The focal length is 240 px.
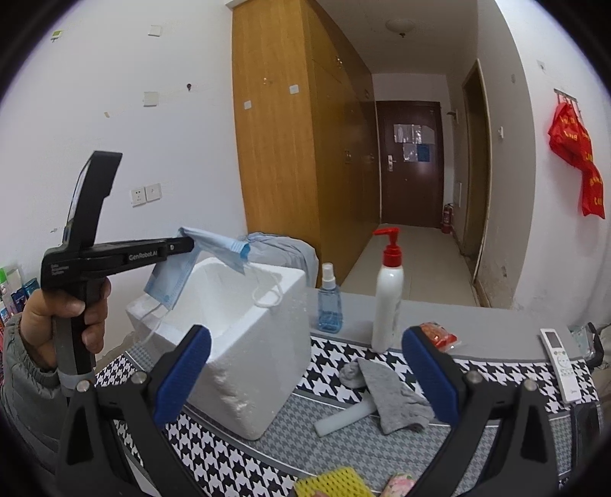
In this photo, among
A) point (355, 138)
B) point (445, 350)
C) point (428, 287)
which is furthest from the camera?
point (355, 138)

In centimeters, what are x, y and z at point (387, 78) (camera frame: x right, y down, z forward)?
(129.0, -288.9, 271.4)

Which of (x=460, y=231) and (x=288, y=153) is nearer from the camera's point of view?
(x=288, y=153)

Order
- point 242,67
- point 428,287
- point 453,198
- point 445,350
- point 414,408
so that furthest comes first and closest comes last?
point 453,198, point 428,287, point 242,67, point 445,350, point 414,408

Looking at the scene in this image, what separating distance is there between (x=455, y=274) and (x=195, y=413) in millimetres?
2403

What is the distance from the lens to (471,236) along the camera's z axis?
2219 millimetres

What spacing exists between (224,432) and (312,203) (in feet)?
4.390

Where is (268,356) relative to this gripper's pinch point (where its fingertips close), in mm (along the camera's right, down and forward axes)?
(-40, 65, 102)

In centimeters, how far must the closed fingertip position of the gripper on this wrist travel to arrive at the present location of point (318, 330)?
31.2

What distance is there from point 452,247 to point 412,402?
294.6 centimetres

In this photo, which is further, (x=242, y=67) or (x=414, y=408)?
(x=242, y=67)

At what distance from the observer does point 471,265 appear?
2081 mm

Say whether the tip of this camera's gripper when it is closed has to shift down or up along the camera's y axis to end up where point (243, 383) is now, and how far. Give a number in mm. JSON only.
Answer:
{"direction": "down", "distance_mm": 79}

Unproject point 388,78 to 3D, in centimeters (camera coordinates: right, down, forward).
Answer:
(130.7, -288.1, 271.0)

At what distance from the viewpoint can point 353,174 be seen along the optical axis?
2.062 m

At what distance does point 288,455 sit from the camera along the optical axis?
205 millimetres

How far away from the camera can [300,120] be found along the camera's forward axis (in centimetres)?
123.0

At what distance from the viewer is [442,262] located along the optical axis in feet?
7.408

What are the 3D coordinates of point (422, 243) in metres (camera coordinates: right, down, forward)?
(1.529, -0.218, 2.808)

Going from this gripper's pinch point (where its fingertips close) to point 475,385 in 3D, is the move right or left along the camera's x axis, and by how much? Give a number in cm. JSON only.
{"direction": "right", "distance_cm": 5.8}

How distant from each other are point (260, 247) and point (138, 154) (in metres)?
0.956

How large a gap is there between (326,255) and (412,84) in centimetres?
324.6

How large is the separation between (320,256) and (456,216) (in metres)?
2.434

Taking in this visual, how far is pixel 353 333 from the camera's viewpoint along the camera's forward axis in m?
0.409

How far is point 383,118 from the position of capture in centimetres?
304.3

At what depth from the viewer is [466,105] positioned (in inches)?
65.28

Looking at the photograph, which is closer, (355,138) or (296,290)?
(296,290)
